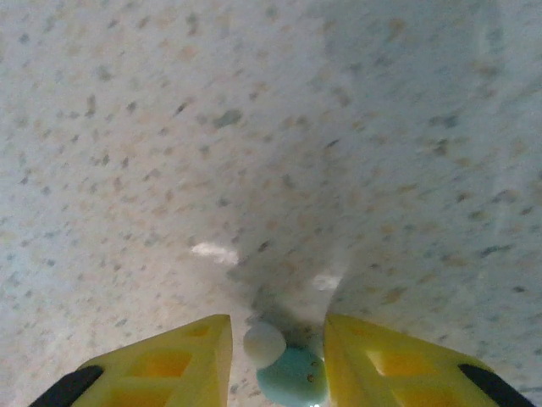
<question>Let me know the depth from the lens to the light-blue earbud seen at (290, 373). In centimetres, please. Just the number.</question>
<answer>9.4</answer>
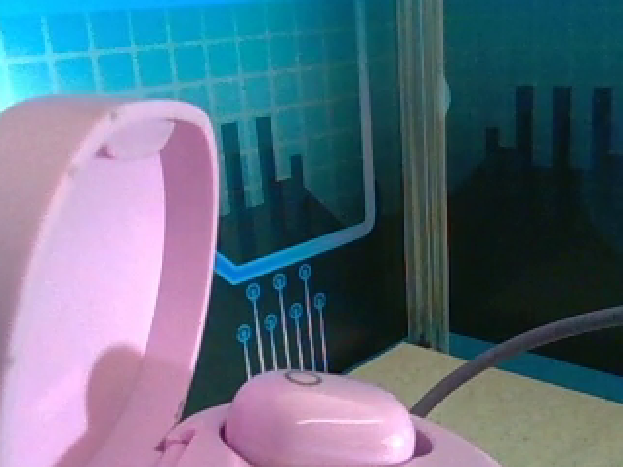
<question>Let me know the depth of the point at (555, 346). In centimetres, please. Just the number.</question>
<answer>85.9</answer>
